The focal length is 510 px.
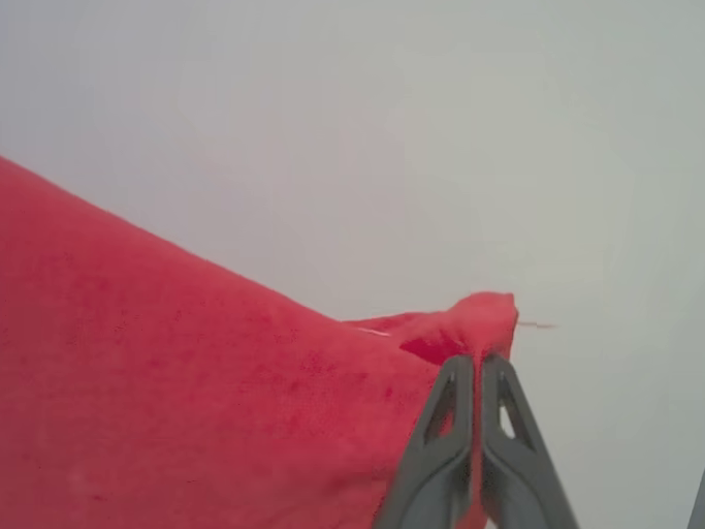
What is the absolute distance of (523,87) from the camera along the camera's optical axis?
12.22 inches

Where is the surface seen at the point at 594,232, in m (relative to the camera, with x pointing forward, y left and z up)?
(0.326, -0.164, 0.022)

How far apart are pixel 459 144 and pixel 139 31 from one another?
21.4 centimetres

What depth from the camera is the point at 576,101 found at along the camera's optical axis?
305 millimetres

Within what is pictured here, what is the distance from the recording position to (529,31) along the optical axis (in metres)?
0.302

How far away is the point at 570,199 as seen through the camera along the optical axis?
12.72 inches

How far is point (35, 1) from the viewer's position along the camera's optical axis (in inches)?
14.43

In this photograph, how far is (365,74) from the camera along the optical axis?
333 millimetres

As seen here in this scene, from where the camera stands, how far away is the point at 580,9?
293 millimetres

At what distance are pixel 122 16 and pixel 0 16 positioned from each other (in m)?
0.082

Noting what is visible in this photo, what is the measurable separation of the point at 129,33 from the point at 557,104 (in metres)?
0.275

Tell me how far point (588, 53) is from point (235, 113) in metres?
0.231

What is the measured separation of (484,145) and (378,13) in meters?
0.103

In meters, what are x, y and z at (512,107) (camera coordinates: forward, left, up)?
(0.316, -0.101, 0.101)

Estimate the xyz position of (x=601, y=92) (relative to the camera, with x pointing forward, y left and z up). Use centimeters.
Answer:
(29.9, -15.5, 11.0)

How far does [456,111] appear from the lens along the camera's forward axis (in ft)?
1.070

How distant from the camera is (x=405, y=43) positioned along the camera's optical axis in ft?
1.057

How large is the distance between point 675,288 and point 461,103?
19.9 centimetres
